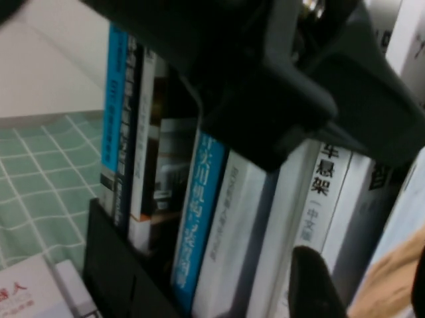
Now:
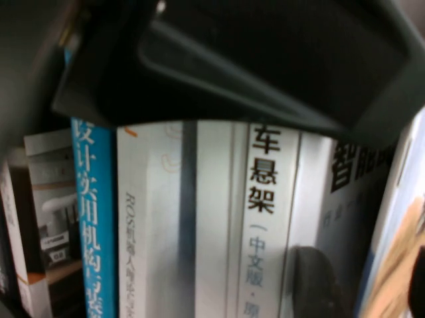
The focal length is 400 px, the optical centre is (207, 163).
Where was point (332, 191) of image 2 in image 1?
[369, 189]
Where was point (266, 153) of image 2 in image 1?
[329, 157]
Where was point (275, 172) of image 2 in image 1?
[333, 170]
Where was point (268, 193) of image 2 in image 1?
[326, 182]
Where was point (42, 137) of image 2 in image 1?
[174, 121]
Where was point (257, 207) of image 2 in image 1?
[317, 190]
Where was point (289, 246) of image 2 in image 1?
[334, 219]
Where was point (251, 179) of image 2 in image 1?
[316, 172]
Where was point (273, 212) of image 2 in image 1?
[327, 195]
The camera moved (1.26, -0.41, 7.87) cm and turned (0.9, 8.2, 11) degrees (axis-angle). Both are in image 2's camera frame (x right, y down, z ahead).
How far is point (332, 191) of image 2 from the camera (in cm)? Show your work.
Same point in image 1: (369, 189)
Lens distortion: small
Without the rotation = (369, 189) rotated by (-0.9, -8.2, -11) degrees = (308, 169)
Disparity in x = 308 - 332 = -24 px
Pixels from centre = 308 - 207 = 101 px
Depth = (focal length × move right - pixels from centre × move ahead) / disparity = (400 × 1.26 - 101 × 7.87) / (-24) = (504 - 794.87) / (-24) = -290.87 / (-24) = 12.1 cm
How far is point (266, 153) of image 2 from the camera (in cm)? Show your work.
Same point in image 1: (329, 157)
Lens distortion: small
Without the rotation = (329, 157) rotated by (-0.9, -8.2, -11) degrees = (266, 146)
Disparity in y = 146 - 153 = -7 px, too small to triangulate
Depth by eye ≈ 10.8 cm
